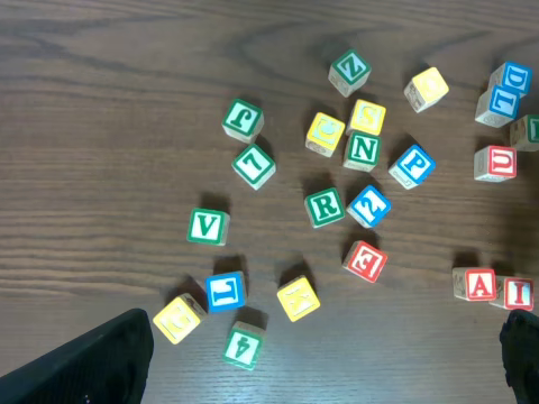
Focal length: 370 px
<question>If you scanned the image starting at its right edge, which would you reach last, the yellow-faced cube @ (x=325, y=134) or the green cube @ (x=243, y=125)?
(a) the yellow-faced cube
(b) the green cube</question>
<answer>b</answer>
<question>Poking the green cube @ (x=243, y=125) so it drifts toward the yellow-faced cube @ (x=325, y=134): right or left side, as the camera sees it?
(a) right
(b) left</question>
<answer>b</answer>
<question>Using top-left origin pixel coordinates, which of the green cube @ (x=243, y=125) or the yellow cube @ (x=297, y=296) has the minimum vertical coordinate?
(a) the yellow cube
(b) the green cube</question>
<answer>b</answer>
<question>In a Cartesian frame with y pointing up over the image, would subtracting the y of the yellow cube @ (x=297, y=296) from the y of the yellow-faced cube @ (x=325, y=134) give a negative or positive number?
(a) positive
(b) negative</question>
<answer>a</answer>
